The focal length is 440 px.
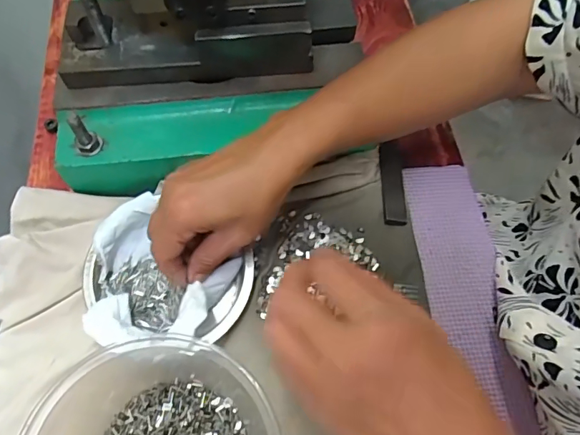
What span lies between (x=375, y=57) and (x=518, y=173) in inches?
51.37

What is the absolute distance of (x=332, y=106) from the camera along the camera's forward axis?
28.9 cm

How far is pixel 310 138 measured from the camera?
0.288 m

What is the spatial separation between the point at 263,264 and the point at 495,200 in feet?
1.021

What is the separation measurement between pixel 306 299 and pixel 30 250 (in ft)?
0.805

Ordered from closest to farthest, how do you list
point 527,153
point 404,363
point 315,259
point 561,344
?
point 404,363, point 315,259, point 561,344, point 527,153

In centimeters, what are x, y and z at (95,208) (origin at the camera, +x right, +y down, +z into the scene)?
(-16.0, -0.7, 35.5)

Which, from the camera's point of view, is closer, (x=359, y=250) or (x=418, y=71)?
(x=418, y=71)

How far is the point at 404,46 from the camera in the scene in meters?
0.309

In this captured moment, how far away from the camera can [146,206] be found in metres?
0.338

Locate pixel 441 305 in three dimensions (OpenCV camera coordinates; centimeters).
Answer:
(11.8, 6.8, 34.5)

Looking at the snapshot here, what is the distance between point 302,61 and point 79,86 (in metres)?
0.178

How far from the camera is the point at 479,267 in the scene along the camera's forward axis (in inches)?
14.10

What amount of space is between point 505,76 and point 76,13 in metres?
0.331

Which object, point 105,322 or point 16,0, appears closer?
point 105,322

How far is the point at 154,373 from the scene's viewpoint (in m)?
0.307

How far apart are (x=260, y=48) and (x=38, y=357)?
0.284 meters

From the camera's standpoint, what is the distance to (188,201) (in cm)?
27.3

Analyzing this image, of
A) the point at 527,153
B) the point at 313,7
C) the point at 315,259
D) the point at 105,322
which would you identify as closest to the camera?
the point at 315,259

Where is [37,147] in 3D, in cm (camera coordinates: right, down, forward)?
(-23.7, -6.6, 40.4)

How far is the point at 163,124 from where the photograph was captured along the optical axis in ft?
1.134

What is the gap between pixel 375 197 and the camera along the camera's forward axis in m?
0.373

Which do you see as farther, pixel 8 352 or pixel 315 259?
pixel 8 352
